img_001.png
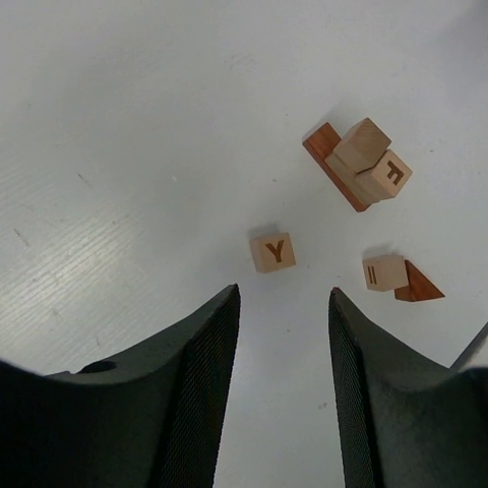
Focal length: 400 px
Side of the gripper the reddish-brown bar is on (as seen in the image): right
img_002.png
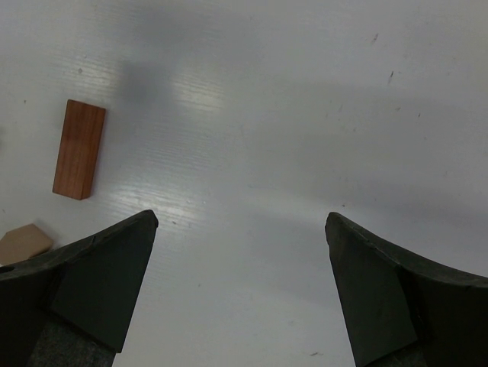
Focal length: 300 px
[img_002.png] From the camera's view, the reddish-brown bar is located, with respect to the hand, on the left.
